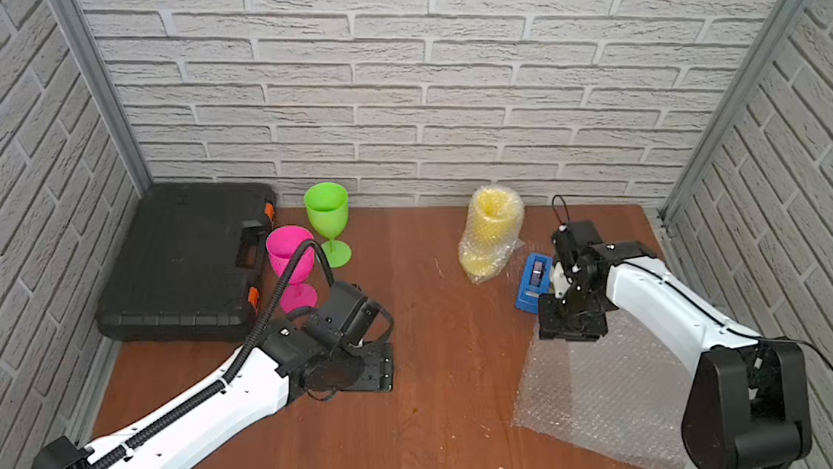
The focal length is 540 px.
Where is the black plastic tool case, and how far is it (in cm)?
(189, 263), 103.9 cm
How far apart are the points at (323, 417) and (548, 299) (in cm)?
42.3
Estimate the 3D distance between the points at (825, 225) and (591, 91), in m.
0.446
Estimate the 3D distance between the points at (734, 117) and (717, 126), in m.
0.035
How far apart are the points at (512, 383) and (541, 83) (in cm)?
56.4
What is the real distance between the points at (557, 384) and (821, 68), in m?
0.649
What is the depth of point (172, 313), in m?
0.953
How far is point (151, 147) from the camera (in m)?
1.136
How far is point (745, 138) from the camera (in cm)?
102.3
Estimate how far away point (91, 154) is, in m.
1.004
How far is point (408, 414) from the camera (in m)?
0.925
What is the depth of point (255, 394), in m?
0.516
